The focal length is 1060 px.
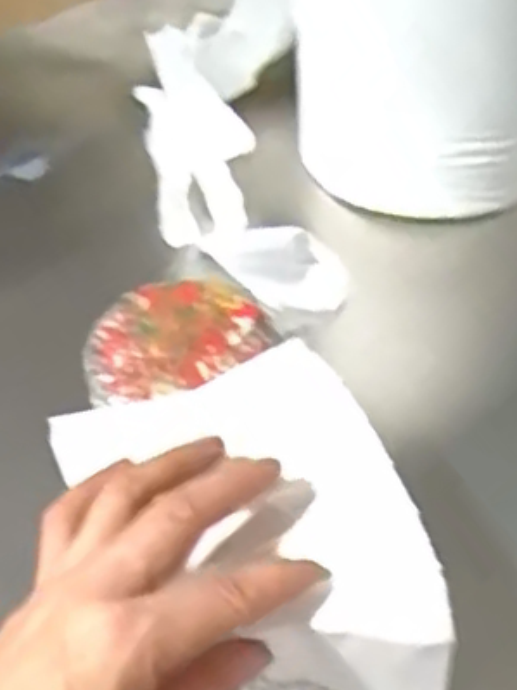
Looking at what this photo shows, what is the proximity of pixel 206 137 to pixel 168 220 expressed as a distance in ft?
0.191

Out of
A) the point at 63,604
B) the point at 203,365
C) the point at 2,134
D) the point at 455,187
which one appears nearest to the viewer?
the point at 63,604

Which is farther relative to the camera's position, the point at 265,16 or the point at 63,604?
the point at 265,16

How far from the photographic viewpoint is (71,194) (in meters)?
0.756

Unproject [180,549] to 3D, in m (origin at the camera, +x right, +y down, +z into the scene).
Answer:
(-0.026, 0.068, 0.355)

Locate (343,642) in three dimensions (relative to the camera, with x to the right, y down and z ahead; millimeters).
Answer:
(30, 106, 380)

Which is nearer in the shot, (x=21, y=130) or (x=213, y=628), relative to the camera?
(x=213, y=628)

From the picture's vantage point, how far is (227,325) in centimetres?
49.1

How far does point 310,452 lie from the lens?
1.379ft

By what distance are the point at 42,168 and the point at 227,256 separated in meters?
0.175

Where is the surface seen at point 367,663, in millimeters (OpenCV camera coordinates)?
(40, 116, 389)

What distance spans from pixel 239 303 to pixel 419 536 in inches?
6.40

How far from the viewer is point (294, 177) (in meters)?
0.778

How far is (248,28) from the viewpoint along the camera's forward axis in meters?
0.698

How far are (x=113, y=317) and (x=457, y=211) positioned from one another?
0.250 metres

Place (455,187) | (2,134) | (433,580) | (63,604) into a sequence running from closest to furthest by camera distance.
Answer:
(63,604) < (433,580) < (455,187) < (2,134)

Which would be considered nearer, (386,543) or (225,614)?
(225,614)

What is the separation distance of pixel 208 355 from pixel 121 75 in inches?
13.34

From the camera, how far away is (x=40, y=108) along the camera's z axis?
0.706 meters

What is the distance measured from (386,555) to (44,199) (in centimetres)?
44.4

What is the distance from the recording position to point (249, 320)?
49.6 centimetres

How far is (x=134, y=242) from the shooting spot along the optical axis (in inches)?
32.16

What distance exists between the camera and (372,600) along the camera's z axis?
0.378 m
